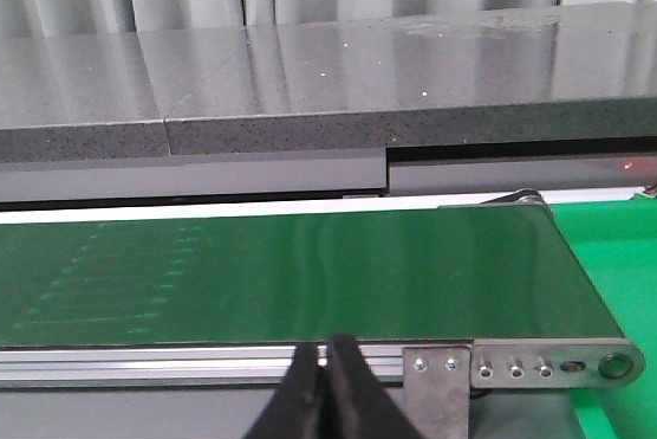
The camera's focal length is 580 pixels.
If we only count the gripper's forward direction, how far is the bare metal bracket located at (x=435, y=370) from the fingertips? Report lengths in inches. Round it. 6 inches
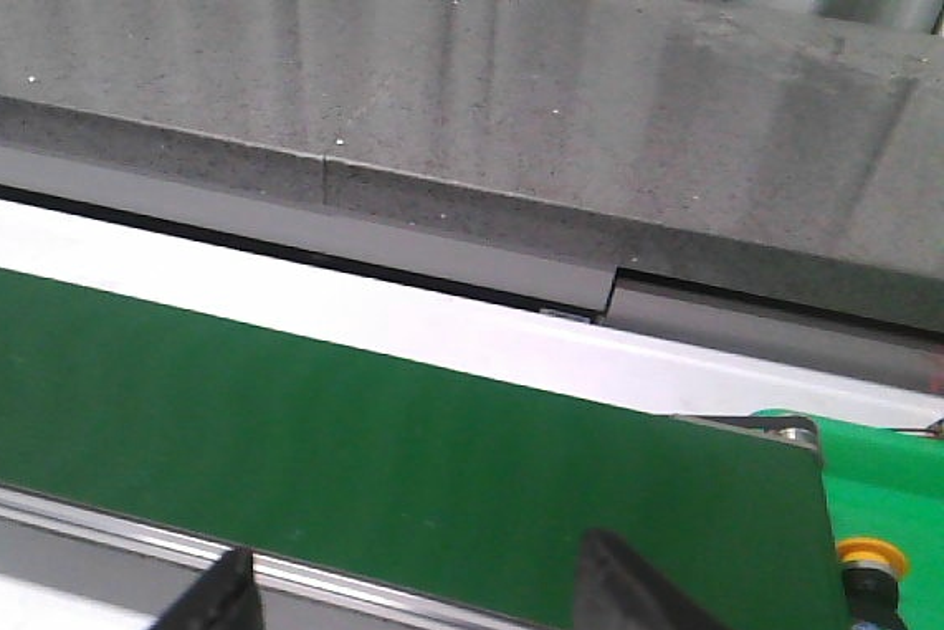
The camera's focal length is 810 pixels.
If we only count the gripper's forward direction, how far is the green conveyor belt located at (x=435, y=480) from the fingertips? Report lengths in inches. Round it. 10 inches
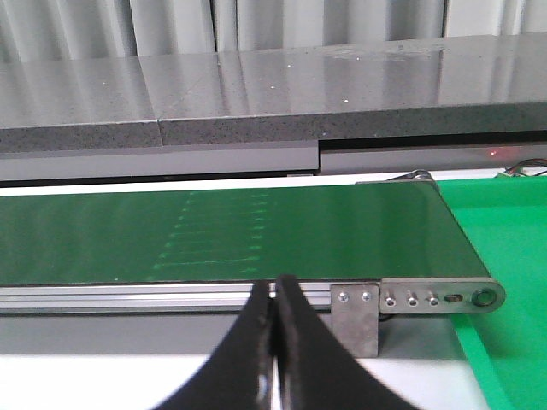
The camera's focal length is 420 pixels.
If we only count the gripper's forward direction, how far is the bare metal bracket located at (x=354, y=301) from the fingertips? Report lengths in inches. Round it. 6 inches
